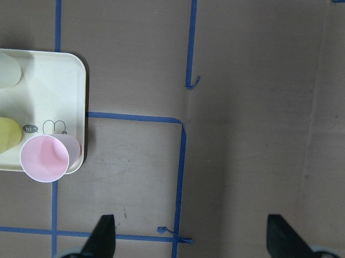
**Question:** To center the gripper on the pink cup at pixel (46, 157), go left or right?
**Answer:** Left.

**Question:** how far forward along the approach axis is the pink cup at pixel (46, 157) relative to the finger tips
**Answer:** 280 mm.

